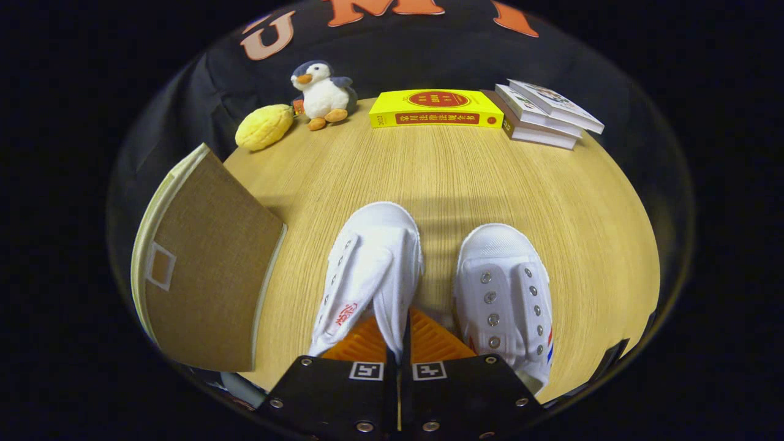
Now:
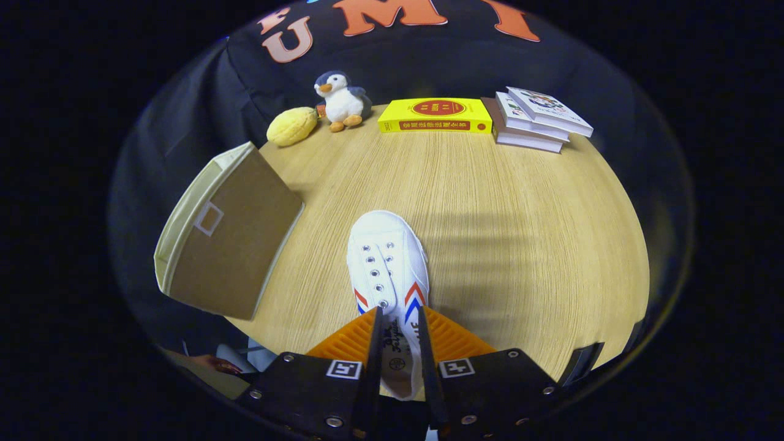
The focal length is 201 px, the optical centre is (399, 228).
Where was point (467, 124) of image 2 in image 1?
[475, 117]
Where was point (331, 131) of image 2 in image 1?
[311, 130]
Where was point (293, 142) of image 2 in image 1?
[266, 145]
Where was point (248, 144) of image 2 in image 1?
[202, 148]
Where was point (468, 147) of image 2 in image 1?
[482, 144]
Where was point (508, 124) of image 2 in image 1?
[522, 117]
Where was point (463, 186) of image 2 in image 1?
[491, 193]
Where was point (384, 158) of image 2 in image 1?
[382, 158]
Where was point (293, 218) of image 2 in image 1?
[272, 246]
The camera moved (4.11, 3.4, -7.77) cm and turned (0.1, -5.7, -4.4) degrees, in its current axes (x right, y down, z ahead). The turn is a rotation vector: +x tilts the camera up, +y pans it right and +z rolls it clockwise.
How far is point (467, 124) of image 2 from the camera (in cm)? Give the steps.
Match in image 1: (475, 117)
Lens distortion: too large to triangulate
Depth ≈ 35.9 cm
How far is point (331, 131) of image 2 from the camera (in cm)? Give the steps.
Match in image 1: (311, 130)
Lens distortion: too large to triangulate
Depth ≈ 48.9 cm
